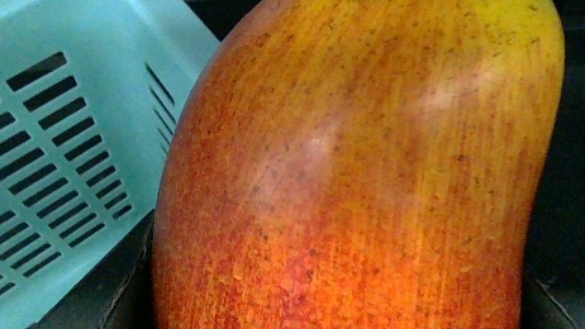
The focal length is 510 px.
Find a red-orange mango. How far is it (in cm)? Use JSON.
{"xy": [364, 200], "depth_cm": 5.9}
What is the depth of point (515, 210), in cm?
6.5
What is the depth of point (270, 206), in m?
0.06
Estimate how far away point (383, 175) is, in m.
0.06
